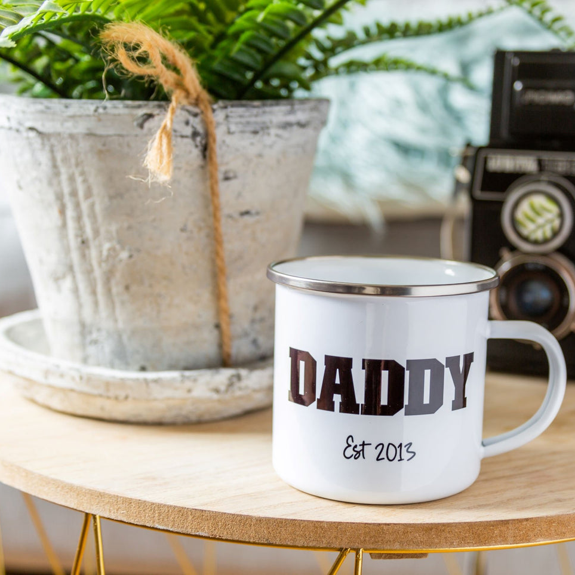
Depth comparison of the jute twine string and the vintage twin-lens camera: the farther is the vintage twin-lens camera.
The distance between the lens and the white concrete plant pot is 538 mm.
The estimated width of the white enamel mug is 94 mm.
